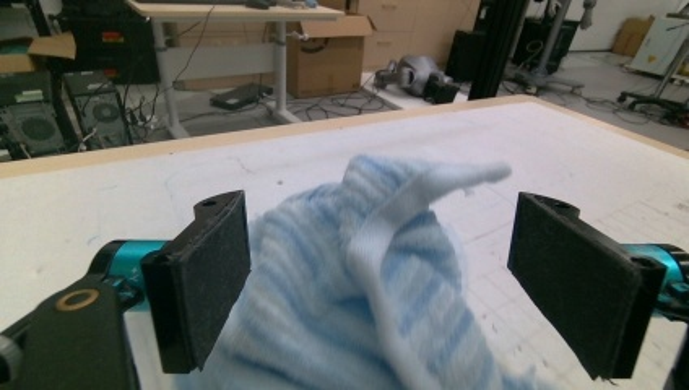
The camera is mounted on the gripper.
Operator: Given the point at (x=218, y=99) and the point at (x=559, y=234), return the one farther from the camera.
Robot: the point at (x=218, y=99)
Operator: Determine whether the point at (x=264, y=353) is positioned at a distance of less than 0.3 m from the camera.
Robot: yes
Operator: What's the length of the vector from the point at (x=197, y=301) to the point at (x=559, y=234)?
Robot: about 0.081 m
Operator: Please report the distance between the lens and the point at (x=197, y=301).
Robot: about 0.070 m
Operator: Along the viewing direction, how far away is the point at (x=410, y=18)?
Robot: about 2.844 m
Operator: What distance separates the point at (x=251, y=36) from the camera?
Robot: about 2.052 m
